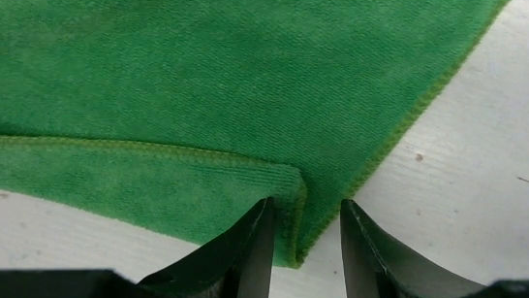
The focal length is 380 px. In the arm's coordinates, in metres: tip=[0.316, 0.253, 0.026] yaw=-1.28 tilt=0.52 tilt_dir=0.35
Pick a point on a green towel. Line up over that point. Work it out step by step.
Green towel: pixel (286, 49)
Where the gripper would land: (307, 194)
Offset right in the image ~ -0.008 m
Offset up in the image ~ 0.059 m
Image right, in the arm's axes = (cos(yaw), sin(yaw)) = (cos(-1.28), sin(-1.28)) = (0.287, -0.958)
Image up, in the arm's axes = (-sin(yaw), cos(yaw)) = (0.958, 0.287)
Move = offset right * image right + offset up * image up = -0.008 * (0.287, -0.958) + 0.059 * (0.958, 0.287) = (0.054, 0.025) m
New position = tip + move = (0.316, 0.253) + (0.054, 0.025) = (0.370, 0.278) m
Length of the move = sqrt(0.054**2 + 0.025**2) = 0.060 m
Lined up already (within 0.02 m)? 0.060 >= 0.02, so no
